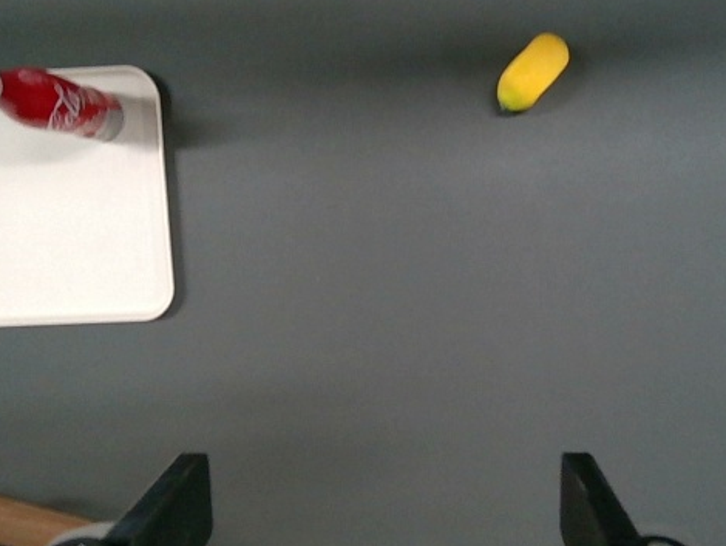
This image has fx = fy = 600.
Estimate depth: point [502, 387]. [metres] ~0.640 metres
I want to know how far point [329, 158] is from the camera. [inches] ~24.9 inches
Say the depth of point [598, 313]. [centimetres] ~62.1 centimetres
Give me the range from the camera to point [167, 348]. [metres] ~0.672 metres
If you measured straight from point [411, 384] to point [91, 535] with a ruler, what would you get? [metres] ~0.553 metres
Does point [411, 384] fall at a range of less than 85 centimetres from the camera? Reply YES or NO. YES
